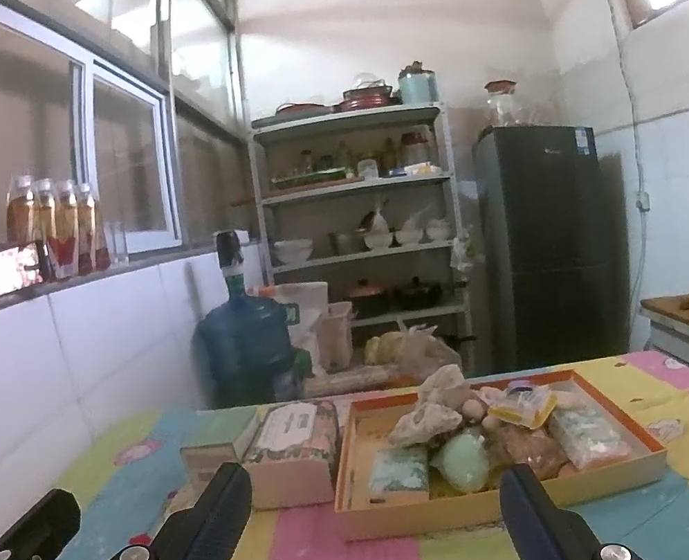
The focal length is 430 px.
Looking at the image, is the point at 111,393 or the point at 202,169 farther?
the point at 202,169

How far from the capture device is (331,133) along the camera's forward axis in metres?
2.396

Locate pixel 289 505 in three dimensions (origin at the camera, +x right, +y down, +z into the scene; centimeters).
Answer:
(-5.6, 21.0, 36.1)

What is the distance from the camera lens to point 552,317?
6.449 feet

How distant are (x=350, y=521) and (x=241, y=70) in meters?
2.687

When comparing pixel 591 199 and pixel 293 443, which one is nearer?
pixel 293 443

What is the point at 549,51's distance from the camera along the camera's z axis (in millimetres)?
2313

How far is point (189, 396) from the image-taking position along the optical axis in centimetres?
105.0

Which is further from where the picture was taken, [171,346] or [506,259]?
[506,259]

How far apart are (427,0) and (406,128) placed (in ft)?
3.178

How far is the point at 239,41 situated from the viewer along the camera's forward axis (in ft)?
7.845

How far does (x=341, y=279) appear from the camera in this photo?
2.405m

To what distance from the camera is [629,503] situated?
0.258m

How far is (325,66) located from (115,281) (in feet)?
6.855

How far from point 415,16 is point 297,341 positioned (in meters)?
2.173

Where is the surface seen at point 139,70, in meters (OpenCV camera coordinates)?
(-0.626, -0.663, 1.083)

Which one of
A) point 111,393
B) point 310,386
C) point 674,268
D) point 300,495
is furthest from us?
point 674,268

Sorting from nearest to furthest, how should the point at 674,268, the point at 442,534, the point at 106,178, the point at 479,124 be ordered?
the point at 442,534, the point at 106,178, the point at 674,268, the point at 479,124

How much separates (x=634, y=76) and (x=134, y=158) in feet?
7.142

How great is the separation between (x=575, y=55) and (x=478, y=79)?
2.111 feet

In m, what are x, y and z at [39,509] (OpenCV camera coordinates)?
(-0.109, 0.072, 0.104)

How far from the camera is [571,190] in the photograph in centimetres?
186.7

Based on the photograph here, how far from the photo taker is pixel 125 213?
1.084m
